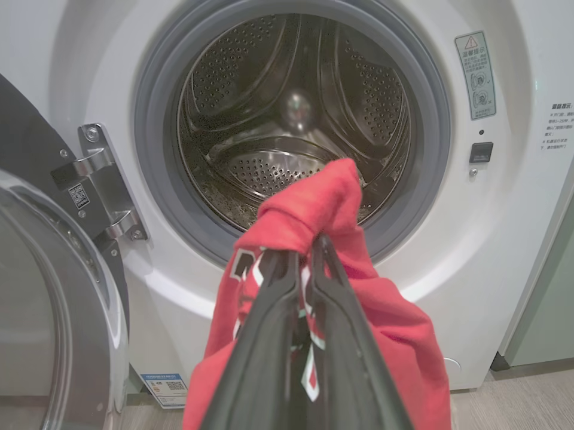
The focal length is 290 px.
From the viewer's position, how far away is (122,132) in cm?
31.5

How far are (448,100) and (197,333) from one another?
1.479 ft

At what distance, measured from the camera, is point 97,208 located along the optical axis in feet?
1.047

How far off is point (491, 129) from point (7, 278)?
0.627 metres

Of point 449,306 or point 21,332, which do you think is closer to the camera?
point 449,306

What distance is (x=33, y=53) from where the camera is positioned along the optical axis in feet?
0.860

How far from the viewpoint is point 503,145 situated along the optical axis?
0.292 m

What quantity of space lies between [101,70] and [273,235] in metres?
0.291

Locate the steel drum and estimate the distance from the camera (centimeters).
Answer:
(292,119), 66.3 centimeters

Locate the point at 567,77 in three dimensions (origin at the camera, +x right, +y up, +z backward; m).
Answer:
(0.258, 0.128, -0.238)

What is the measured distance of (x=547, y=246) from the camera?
36.3cm

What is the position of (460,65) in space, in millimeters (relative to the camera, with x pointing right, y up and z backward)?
(162, 141, -258)

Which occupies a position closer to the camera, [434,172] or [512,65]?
[512,65]

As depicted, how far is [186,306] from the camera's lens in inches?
16.75

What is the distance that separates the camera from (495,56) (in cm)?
24.9

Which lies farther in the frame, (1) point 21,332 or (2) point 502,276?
(1) point 21,332

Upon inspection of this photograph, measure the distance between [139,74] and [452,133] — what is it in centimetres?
31.6

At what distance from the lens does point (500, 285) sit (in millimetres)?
376
